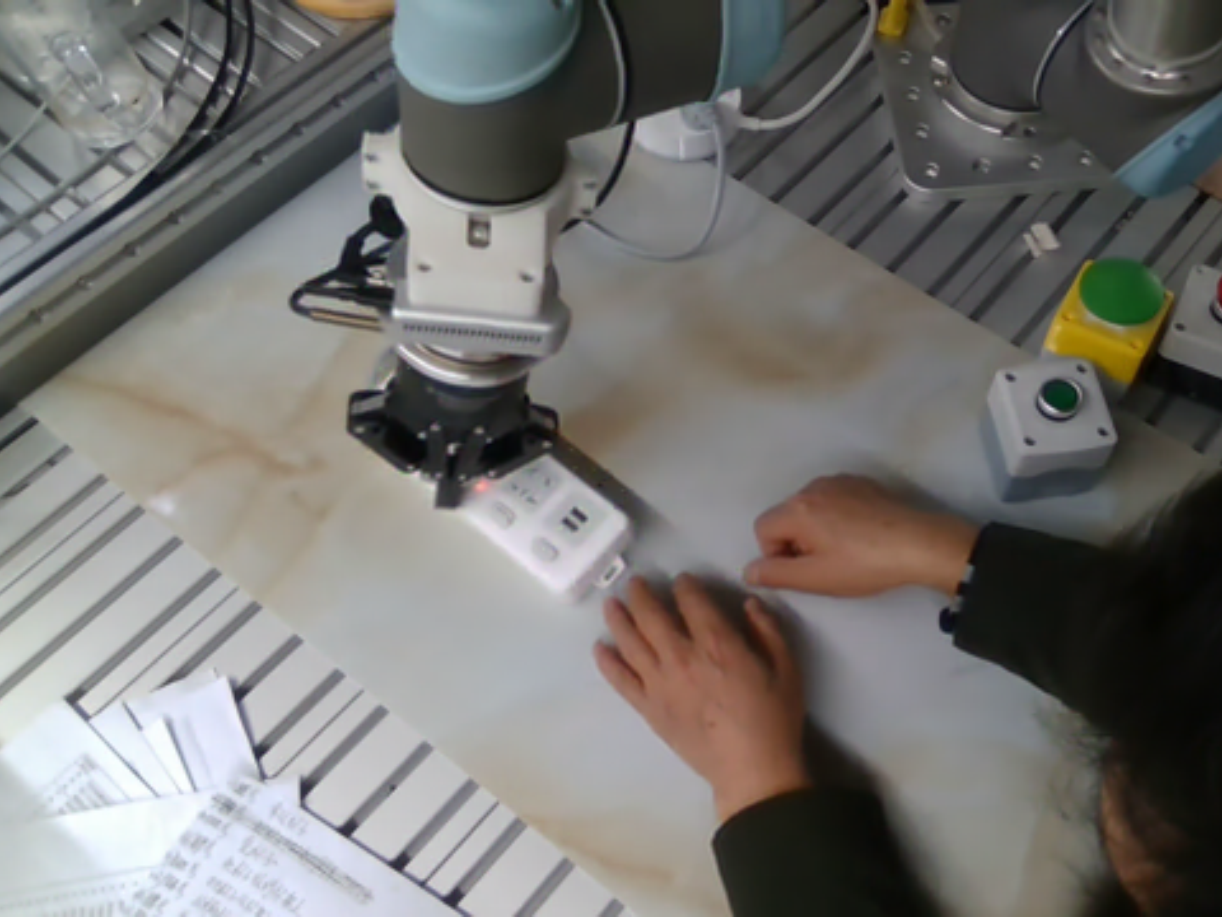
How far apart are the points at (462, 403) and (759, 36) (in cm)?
25.7
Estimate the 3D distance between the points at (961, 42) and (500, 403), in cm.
53.8
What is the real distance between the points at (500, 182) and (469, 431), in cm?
22.7
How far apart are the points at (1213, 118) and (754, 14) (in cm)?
42.2
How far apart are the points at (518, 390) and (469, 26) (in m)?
0.25
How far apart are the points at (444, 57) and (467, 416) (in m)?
0.24
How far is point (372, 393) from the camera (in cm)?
71.3
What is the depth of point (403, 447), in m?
0.72
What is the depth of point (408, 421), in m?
0.73
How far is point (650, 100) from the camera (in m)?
0.55
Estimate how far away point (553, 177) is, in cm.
56.0
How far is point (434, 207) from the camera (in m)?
0.54
